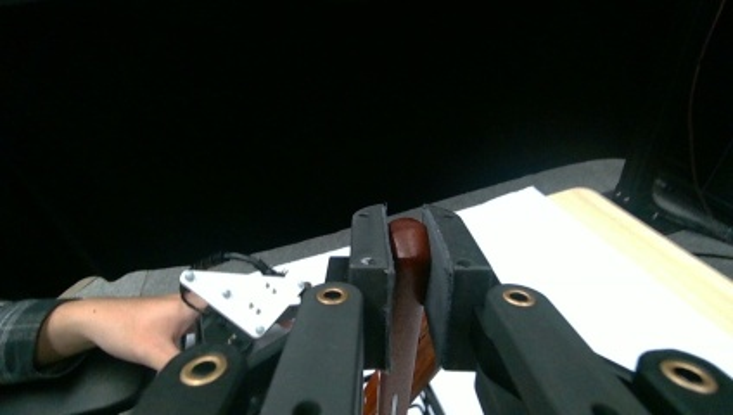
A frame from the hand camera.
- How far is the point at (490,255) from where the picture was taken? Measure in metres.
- Roughly 0.461 m.
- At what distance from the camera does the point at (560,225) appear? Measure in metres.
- Somewhere near 0.488 m.
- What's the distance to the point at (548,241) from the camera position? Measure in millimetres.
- Somewhere near 470 mm.
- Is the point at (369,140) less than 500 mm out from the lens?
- no
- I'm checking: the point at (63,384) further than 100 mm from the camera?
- yes
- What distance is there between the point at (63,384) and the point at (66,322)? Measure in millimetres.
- Roughly 62 mm in a straight line.
